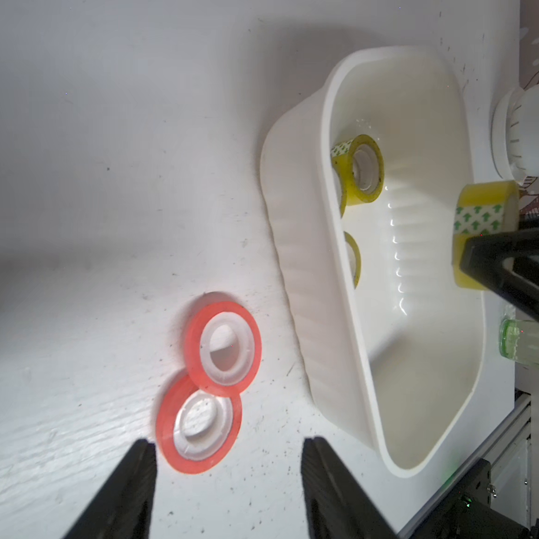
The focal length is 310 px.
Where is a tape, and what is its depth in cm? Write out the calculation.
Location: (356, 155)
Edge pixels: (351, 140), (370, 202)
Size in the image = √((370 - 351)² + (202 - 140)²) = 65 px
Actual size ≈ 4.7 cm
Distance = focal length · actual size / size in the image = 310 · 4.7 / 65 = 22.4 cm
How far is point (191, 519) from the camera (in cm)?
18.9
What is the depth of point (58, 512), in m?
0.149
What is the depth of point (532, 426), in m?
0.571
